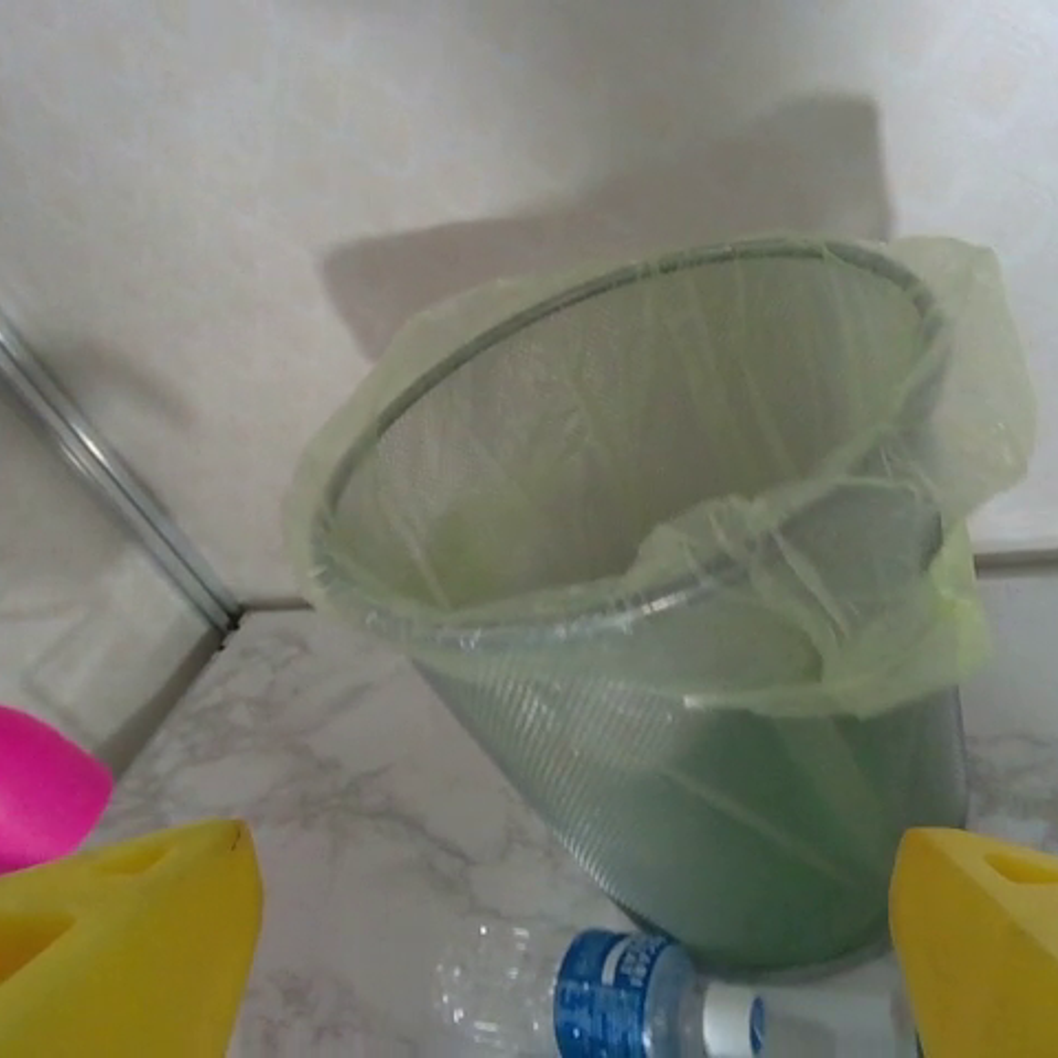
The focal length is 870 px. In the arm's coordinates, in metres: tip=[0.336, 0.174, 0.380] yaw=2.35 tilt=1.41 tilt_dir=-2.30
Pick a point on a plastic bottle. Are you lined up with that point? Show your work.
Plastic bottle: at (534, 992)
Going straight down, the gripper lands: below the image
Gap right in the image ≈ -0.169 m
Gap up in the image ≈ 0.192 m
Image right, in the arm's axes = (cos(yaw), sin(yaw)) = (cos(2.35), sin(2.35)) = (-0.703, 0.711)
Image up, in the arm's axes = (-sin(yaw), cos(yaw)) = (-0.711, -0.703)
Move = gap right × image right + gap up × image up = -0.169 × (-0.703, 0.711) + 0.192 × (-0.711, -0.703) = (-0.018, -0.255) m
Goal = tip + move = (0.336, 0.174) + (-0.018, -0.255) = (0.318, -0.081) m
Distance to move = √((-0.018)² + (-0.255)²) = 0.256 m
Lined up (within 0.02 m)? 0.256 ≥ 0.02, so no
